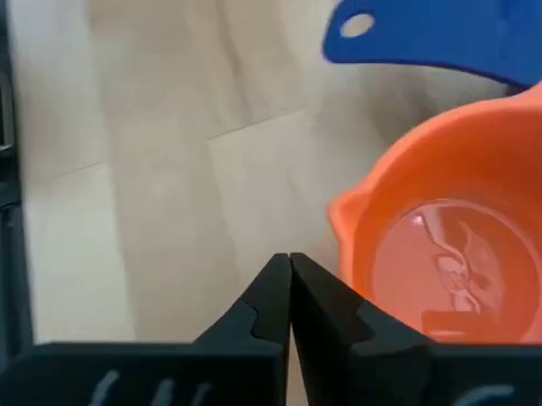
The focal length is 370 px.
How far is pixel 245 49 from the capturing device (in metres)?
0.162

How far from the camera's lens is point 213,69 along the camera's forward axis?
0.162m

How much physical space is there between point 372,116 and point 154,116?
0.306 feet

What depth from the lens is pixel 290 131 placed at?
5.92 inches

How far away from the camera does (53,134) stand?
6.55 inches

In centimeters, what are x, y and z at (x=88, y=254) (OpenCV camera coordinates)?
(-7.7, 2.2, 15.0)

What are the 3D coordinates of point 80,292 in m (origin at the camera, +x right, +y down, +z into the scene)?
(-0.079, 0.037, 0.147)

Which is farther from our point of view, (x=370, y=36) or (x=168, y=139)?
(x=168, y=139)

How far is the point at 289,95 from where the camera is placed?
15.4 cm

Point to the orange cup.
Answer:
[454,244]

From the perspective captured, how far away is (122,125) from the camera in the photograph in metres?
0.162

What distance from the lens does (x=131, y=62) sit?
169 millimetres

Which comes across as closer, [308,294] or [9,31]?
[308,294]

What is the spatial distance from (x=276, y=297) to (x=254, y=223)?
2.75 inches

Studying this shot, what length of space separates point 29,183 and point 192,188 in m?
0.079

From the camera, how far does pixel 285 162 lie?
0.484 feet

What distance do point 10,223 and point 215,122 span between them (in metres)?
0.104
